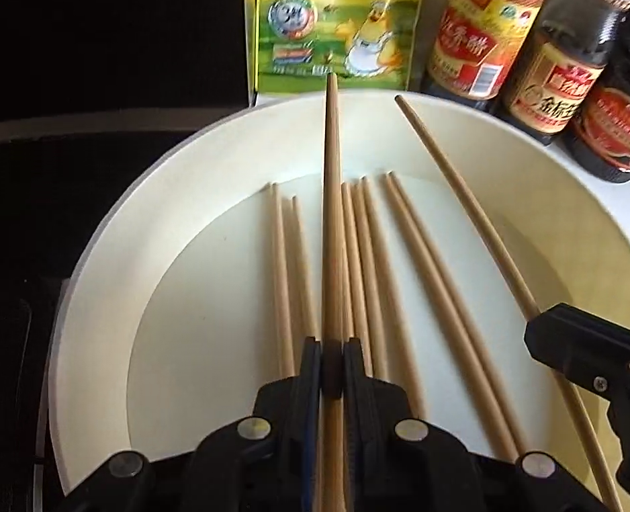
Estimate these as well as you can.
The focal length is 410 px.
<question>Who is nearer to the camera, the white bowl at pixel <97, 267> or pixel <391, 224>?
a: pixel <391, 224>
b: the white bowl at pixel <97, 267></question>
<answer>b: the white bowl at pixel <97, 267></answer>
<question>whether pixel <59, 355> is farther from the viewer than pixel <310, 239>
a: No
b: Yes</question>
<answer>a: No</answer>
<question>In this picture, how far from the camera is pixel <53, 418>?
a: 17 cm
b: 12 cm</question>
<answer>b: 12 cm</answer>
